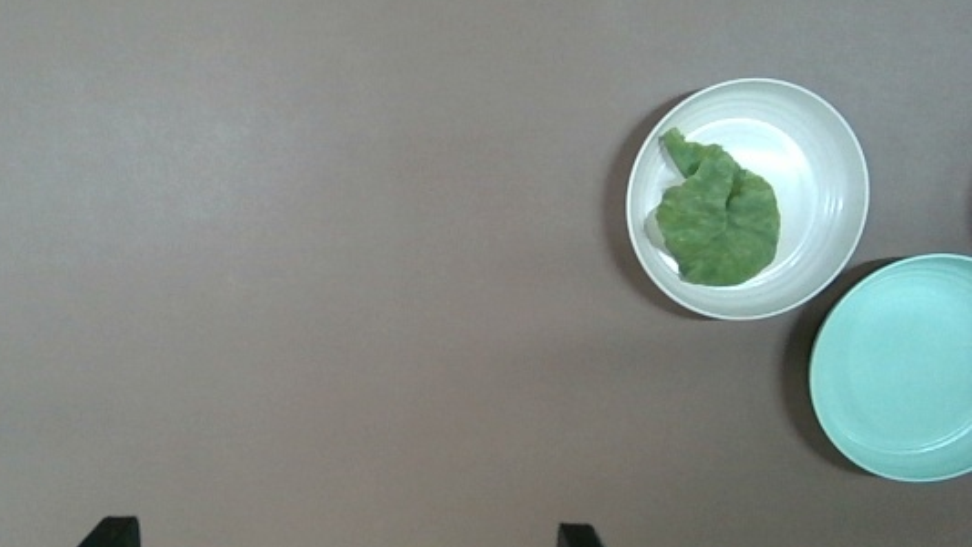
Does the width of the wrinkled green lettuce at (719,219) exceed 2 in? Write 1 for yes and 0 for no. 1
